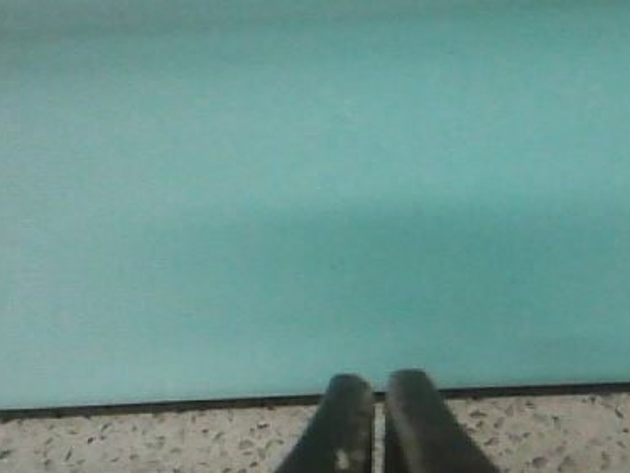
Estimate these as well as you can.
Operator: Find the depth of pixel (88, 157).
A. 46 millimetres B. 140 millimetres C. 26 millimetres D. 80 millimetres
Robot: B.
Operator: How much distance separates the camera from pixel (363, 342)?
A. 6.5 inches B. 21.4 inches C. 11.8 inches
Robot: A.
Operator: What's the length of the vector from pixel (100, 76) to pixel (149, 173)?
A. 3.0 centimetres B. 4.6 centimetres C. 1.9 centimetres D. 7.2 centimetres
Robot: C.
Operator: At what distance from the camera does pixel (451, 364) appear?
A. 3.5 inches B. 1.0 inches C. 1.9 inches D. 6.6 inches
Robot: D.
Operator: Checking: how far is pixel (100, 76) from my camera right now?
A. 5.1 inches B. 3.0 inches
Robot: A.
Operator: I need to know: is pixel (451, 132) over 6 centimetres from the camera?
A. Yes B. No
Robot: A.
